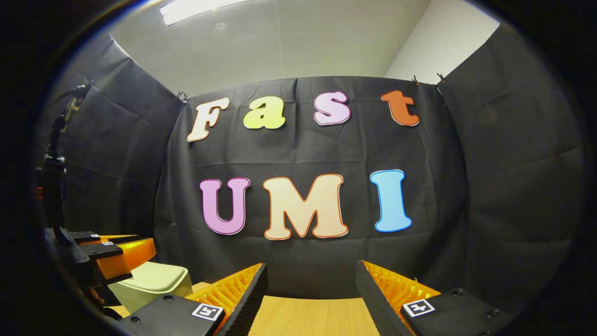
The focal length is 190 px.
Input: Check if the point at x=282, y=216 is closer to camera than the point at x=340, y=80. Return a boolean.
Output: true
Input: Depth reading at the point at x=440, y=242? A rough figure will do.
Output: 0.60 m
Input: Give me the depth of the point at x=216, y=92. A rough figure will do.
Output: 1.09 m
